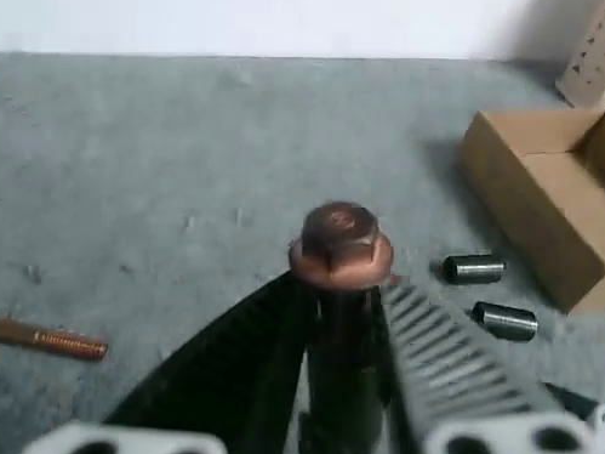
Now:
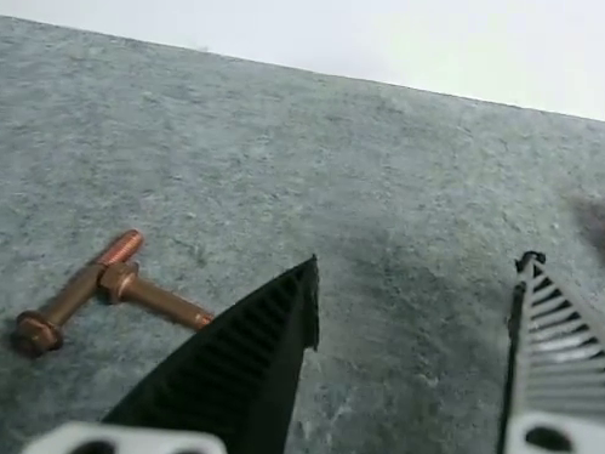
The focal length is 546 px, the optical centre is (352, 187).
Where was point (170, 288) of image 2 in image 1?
[5, 313]
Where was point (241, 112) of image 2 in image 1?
[69, 113]
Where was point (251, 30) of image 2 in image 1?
[67, 24]
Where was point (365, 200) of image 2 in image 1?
[212, 182]
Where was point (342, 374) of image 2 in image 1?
hidden
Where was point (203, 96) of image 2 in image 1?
[25, 103]
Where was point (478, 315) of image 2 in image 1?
hidden
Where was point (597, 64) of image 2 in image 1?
[430, 6]
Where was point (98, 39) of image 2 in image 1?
out of view
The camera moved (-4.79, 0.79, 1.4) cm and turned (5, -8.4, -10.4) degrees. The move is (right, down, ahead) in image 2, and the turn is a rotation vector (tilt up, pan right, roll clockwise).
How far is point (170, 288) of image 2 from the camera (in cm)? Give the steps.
Match in image 1: (5, 313)
Lens distortion: small
Without the rotation = (5, 313) rotated by (-5, 8.4, 10.4) degrees = (84, 297)
Disparity in x = 84 - 170 = -86 px
Pixels from centre = 84 - 352 = -268 px
Depth = (focal length × move right - pixels from centre × move ahead) / disparity = (546 × (-4.79) - (-268) × 1.4) / (-86) = (-2615.34 - (-375.2)) / (-86) = -2240.14 / (-86) = 26.0 cm
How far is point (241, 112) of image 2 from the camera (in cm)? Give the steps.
Match in image 1: (69, 113)
Lens distortion: small
Without the rotation = (69, 113) rotated by (-5, 8.4, 10.4) degrees = (178, 125)
Disparity in x = 178 - 241 = -63 px
Pixels from centre = 178 - 352 = -174 px
Depth = (focal length × move right - pixels from centre × move ahead) / disparity = (546 × (-4.79) - (-174) × 1.4) / (-63) = (-2615.34 - (-243.6)) / (-63) = -2371.74 / (-63) = 37.6 cm
